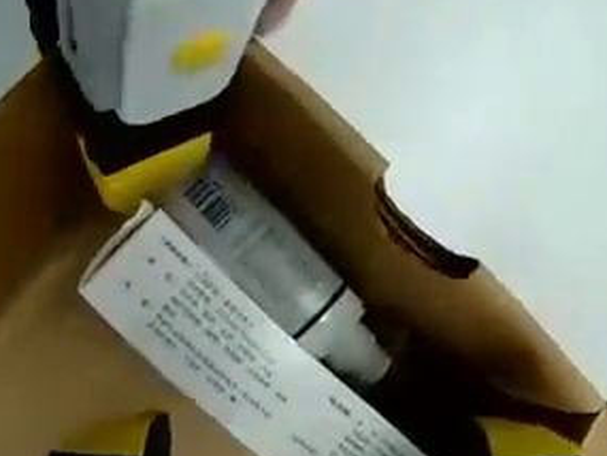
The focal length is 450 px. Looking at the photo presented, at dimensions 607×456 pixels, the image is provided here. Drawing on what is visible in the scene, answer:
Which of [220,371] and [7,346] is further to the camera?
[7,346]

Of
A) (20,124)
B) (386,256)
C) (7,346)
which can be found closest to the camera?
(20,124)

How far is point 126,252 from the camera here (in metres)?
0.096

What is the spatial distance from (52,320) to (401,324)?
12.6 cm

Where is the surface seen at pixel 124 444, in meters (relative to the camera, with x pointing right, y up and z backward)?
(-0.038, -0.047, -0.083)

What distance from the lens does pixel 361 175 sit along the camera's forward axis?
88 mm

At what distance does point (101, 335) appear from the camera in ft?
0.493

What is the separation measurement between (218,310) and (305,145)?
0.137 ft

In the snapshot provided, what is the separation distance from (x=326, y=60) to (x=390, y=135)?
4.3 centimetres

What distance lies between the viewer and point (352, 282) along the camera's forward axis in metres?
0.143

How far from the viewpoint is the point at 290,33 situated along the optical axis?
0.182 metres

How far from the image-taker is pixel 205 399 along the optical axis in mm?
98

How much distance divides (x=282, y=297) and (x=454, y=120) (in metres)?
0.121

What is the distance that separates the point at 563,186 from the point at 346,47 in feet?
0.450

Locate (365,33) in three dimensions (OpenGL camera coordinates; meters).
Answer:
(0.029, 0.090, -0.192)

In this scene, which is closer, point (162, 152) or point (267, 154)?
point (162, 152)

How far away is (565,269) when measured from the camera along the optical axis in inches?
8.25

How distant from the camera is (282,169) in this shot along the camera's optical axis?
0.377 ft

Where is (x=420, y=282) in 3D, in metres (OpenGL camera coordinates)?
(0.029, -0.014, -0.109)

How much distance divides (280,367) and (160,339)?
29 mm

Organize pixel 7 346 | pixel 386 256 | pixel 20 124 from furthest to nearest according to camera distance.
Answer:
pixel 7 346 > pixel 386 256 > pixel 20 124

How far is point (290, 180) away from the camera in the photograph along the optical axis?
0.116 m

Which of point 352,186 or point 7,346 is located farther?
point 7,346
